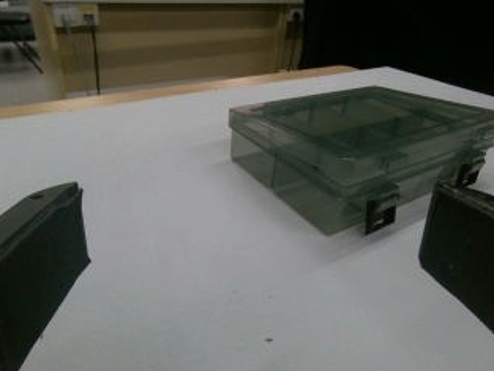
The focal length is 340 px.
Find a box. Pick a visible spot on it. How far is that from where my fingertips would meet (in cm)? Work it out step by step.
Where the fingertips would meet: at (246, 195), depth ≈ 11.2 cm
Box: at (321, 166), depth ≈ 22.0 cm
Ahead = object depth - fingertip depth = 22.0 - 11.2 = 10.8 cm
Right of the fingertips ≈ 5.8 cm
Down from the fingertips ≈ -1.7 cm
Distance = sqrt(ahead^2 + right^2 + down^2) = sqrt(10.8^2 + 5.8^2 + (-1.7)^2) = 12.4 cm
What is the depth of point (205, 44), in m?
1.731
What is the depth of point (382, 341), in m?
0.170
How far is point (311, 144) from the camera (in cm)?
22.3
